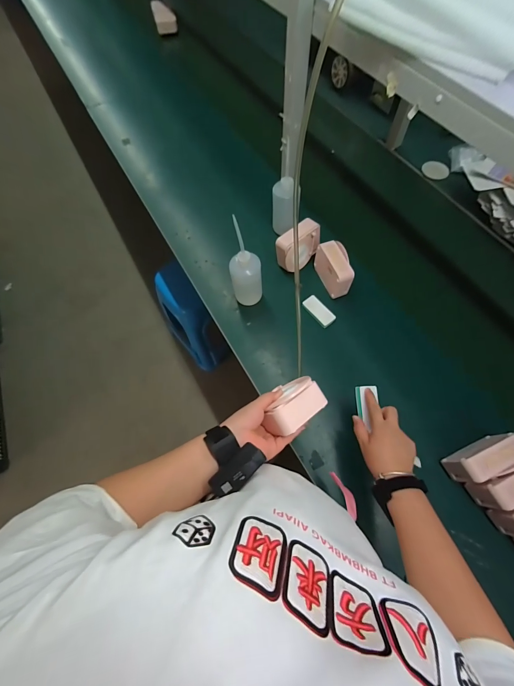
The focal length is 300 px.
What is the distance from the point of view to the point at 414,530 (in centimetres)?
43.1

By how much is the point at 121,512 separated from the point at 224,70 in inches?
66.58

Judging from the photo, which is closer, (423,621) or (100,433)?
(423,621)

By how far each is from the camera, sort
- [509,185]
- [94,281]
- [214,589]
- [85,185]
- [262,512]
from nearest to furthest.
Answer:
[214,589]
[262,512]
[509,185]
[94,281]
[85,185]

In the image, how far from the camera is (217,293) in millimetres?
853

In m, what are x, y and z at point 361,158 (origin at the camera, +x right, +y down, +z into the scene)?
(0.484, -0.857, 1.404)

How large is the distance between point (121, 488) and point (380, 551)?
0.50 meters

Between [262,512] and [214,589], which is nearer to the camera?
[214,589]

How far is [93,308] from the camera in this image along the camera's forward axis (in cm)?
158.4

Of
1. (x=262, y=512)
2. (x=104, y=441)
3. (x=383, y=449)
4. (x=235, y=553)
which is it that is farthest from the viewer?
(x=104, y=441)

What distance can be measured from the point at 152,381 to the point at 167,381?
7.4 centimetres

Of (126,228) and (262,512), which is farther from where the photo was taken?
(126,228)

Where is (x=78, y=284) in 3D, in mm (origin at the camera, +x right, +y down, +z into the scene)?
(-1016, -334, 1722)

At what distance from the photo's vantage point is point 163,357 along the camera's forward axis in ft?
5.03

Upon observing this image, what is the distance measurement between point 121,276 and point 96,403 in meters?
0.72

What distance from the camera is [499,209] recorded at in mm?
862

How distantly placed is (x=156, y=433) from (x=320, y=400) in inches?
45.72

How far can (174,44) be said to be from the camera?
139.5 cm

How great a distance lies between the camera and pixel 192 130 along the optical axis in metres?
1.24

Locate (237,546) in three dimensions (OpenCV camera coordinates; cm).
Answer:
(-1.4, 15.0, 22.3)

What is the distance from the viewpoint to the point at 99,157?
2136 millimetres

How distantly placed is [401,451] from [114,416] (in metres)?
1.32

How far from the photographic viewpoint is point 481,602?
36.3 cm
